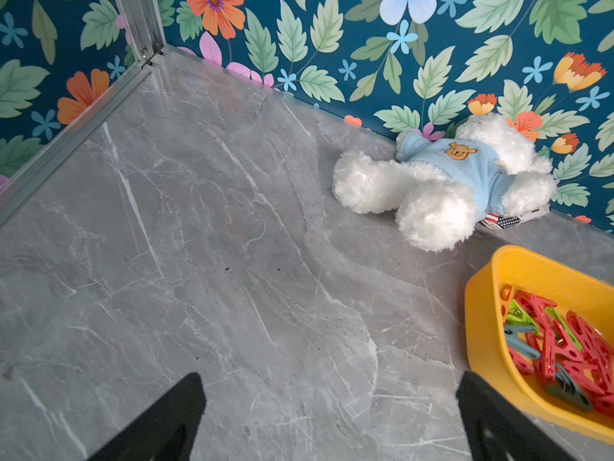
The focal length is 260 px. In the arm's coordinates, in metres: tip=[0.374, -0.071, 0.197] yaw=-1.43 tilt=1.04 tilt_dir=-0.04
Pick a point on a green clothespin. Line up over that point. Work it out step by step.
Green clothespin: pixel (553, 314)
Spot straight below the gripper: (277, 399)
Gap right in the picture ≈ 0.357 m
Gap up in the picture ≈ 0.093 m
Picture right, in the arm's axes = (cos(yaw), sin(yaw)) = (cos(-1.43), sin(-1.43)) = (0.140, -0.990)
Picture up, in the arm's axes = (-sin(yaw), cos(yaw)) = (0.990, 0.140)
Move = gap right · picture right + gap up · picture up = 0.357 · (0.140, -0.990) + 0.093 · (0.990, 0.140) = (0.142, -0.340) m
Goal = tip + move = (0.374, -0.071) + (0.142, -0.340) = (0.516, -0.411) m
Length of the move = √(0.142² + (-0.340)²) = 0.368 m
Lined up to begin with (within 0.02 m)? 0.368 ≥ 0.02, so no
